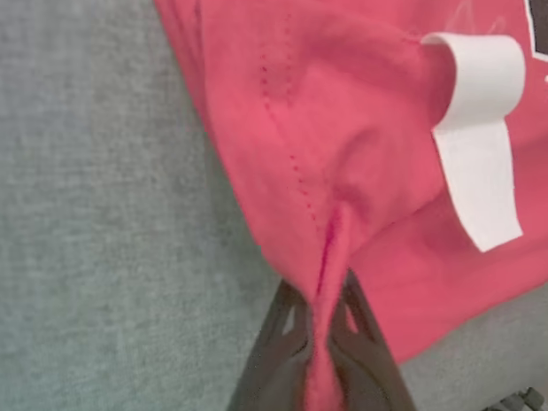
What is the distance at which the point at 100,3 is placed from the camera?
0.101m

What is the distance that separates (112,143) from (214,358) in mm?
57

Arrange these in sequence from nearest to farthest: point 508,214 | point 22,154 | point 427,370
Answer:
point 22,154 < point 508,214 < point 427,370

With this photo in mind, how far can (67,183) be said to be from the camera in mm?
96

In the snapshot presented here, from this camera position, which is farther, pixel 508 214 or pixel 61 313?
pixel 508 214

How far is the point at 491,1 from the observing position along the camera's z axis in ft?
0.490

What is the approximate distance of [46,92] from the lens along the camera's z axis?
3.72 inches

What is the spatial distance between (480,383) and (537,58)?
0.133 meters

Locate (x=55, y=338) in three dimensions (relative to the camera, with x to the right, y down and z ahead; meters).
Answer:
(-0.046, 0.028, 0.094)

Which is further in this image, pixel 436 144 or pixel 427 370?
pixel 427 370

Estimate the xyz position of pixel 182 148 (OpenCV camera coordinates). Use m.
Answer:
(-0.021, -0.013, 0.108)

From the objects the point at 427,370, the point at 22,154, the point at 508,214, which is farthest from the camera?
the point at 427,370

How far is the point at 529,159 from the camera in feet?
0.510

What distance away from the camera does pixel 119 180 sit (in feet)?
0.330

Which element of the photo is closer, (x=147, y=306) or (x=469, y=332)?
(x=147, y=306)

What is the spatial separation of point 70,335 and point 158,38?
2.72 inches

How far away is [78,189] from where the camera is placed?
0.317ft

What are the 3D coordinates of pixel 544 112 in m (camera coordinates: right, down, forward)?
(0.101, -0.035, 0.155)

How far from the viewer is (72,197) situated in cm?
9.6

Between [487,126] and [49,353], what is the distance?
12.2cm

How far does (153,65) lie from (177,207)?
33 millimetres

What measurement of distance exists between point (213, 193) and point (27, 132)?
41 millimetres

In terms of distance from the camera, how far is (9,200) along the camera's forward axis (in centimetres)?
9.1
